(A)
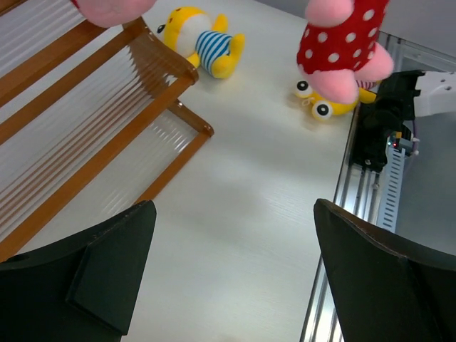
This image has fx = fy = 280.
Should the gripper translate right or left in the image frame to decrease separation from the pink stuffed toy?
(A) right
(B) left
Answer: B
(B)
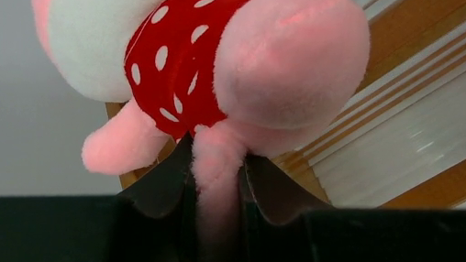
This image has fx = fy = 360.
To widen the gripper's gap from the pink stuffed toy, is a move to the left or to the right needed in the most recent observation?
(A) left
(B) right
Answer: B
